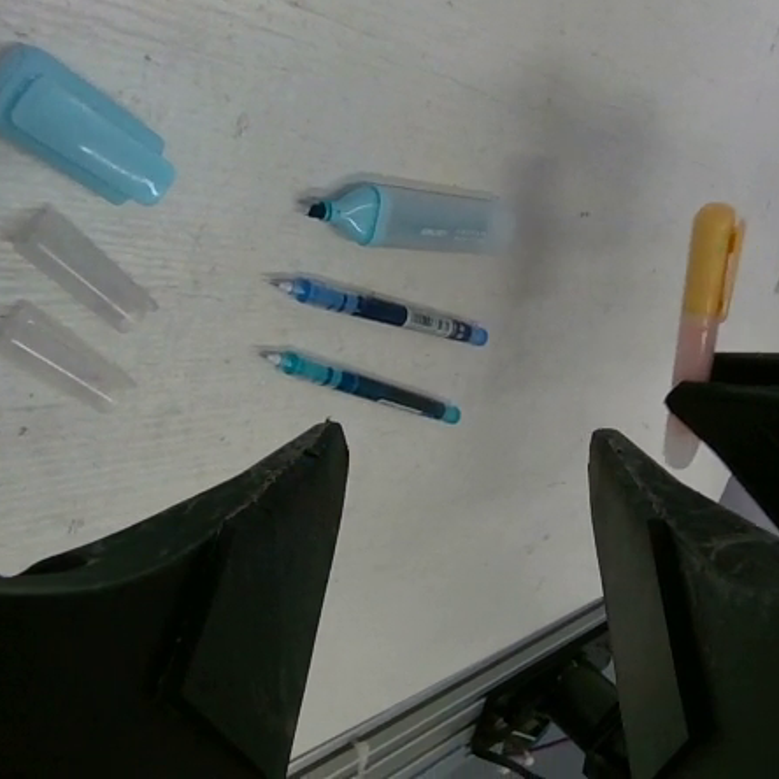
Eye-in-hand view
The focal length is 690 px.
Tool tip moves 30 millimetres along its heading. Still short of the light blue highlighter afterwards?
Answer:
yes
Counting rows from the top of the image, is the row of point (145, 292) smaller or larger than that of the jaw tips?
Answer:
The row number is smaller for point (145, 292).
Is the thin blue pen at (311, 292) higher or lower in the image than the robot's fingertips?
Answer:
The thin blue pen at (311, 292) is higher in the image.
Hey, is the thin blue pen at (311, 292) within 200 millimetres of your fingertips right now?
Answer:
yes
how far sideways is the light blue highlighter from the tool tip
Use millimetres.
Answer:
It's 106 millimetres left.
